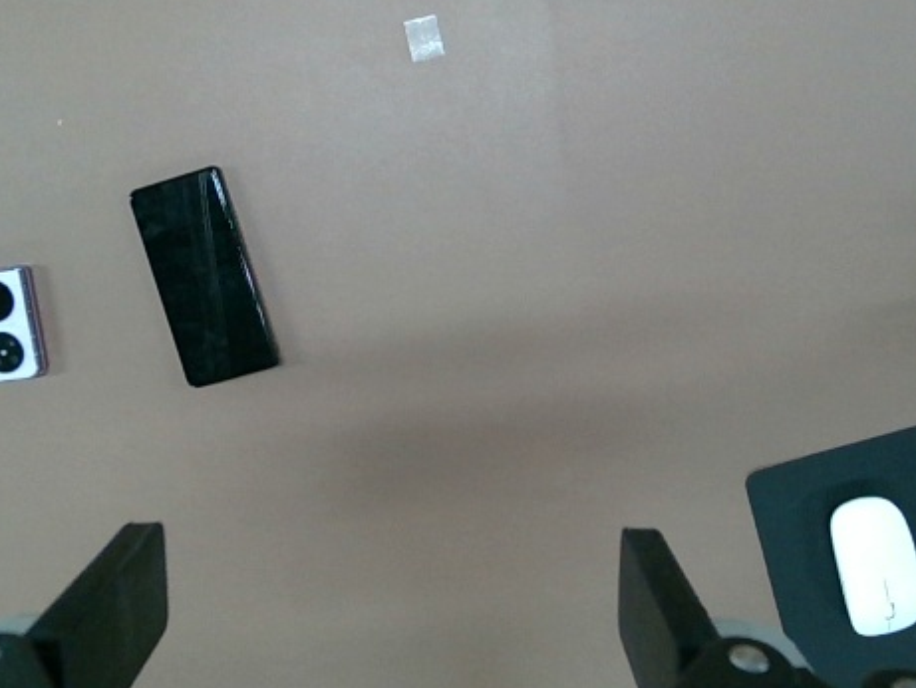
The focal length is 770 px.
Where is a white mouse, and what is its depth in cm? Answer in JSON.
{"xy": [877, 557], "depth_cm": 57.4}
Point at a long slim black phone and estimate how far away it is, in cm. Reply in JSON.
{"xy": [209, 293], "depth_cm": 57.6}
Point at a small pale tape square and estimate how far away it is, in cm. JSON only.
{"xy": [422, 30], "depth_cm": 55.8}
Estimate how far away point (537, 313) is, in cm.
58.0
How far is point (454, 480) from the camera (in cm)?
59.6
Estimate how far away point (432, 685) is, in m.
0.615
